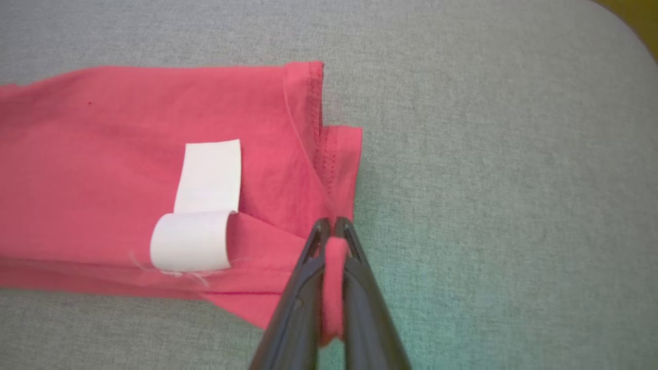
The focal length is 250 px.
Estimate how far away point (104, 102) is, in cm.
13.0
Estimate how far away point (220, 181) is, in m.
0.119
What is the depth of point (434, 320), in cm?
12.4
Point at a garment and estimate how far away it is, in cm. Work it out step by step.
Pixel: (99, 126)
Endpoints: (180, 69), (180, 297)
Apparent span = 297 − 69 = 228 px
Physical span ≈ 11.9 cm
Distance = focal length × physical span ÷ apparent span = 250 × 11.9 ÷ 228 = 13.0 cm
